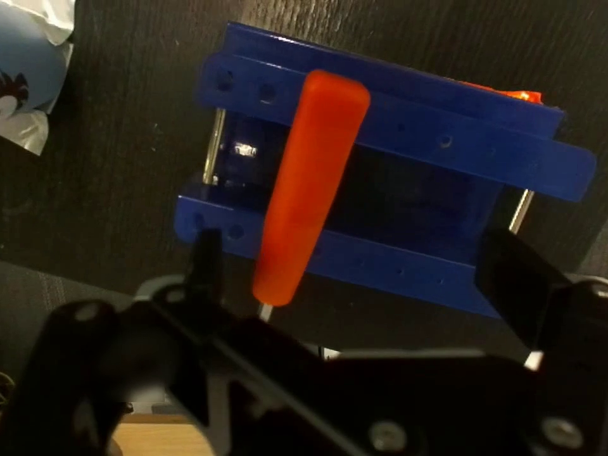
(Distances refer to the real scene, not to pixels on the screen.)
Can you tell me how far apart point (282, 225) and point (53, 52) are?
0.202 metres

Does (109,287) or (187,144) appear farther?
(109,287)

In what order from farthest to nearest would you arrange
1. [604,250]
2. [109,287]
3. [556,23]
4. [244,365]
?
[604,250] > [109,287] > [556,23] > [244,365]

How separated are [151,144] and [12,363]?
167.9cm

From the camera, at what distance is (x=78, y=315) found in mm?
99

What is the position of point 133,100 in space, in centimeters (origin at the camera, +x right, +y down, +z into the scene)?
(-11.0, -8.2, 29.3)

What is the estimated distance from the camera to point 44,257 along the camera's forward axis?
333 millimetres

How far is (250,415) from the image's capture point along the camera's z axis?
8.2cm

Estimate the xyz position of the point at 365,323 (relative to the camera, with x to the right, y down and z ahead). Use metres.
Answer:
(0.046, 0.072, 0.354)

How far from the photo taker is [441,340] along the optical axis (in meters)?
0.359

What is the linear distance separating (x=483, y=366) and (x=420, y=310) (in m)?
0.262

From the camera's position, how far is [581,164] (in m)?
0.202

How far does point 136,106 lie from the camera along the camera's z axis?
29.5 cm

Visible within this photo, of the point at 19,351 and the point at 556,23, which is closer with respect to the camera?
the point at 556,23

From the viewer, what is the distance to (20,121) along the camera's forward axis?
0.955ft

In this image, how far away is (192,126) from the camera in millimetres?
299

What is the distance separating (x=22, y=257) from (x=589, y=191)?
39.8 cm

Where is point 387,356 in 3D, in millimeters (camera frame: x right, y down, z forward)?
(17, 26, 96)

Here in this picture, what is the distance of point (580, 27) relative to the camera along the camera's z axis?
0.923 ft

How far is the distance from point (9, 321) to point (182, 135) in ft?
5.198

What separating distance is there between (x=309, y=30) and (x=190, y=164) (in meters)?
0.114

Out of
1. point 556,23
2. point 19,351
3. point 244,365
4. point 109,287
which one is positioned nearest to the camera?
point 244,365

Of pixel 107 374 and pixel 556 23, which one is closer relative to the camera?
pixel 107 374
